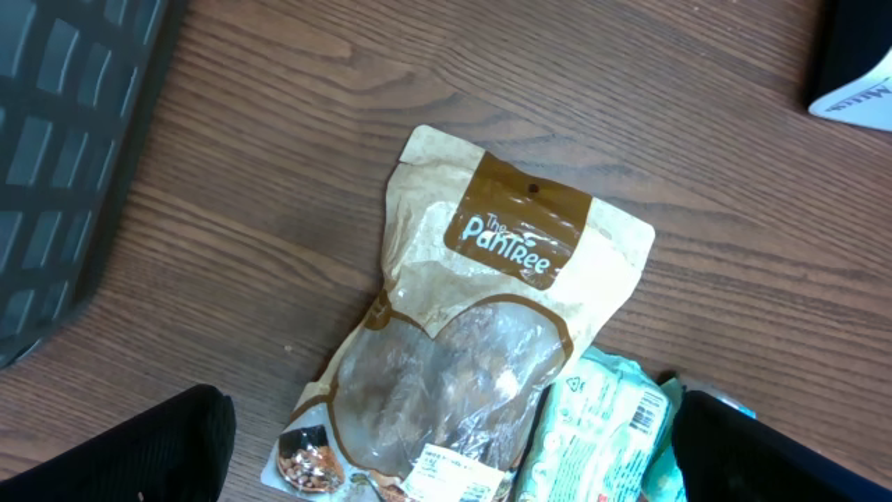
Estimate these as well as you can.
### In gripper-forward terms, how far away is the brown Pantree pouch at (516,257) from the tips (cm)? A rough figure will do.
Approx. 15 centimetres

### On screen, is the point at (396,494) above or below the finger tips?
Below

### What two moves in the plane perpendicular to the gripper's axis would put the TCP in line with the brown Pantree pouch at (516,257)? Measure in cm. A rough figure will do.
Right: 4 centimetres; down: 4 centimetres

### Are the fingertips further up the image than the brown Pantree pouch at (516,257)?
No

